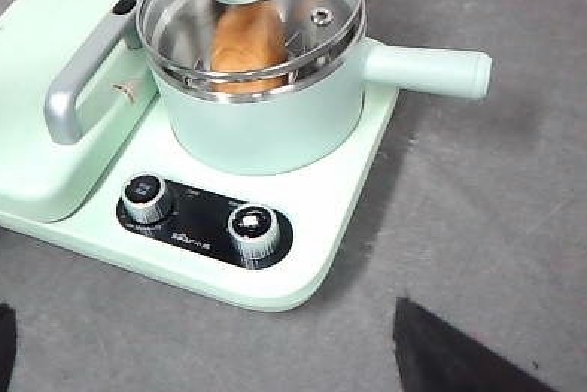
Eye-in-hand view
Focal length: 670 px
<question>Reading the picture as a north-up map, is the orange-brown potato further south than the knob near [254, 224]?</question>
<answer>no</answer>
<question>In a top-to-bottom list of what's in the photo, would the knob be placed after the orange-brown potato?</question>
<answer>yes</answer>
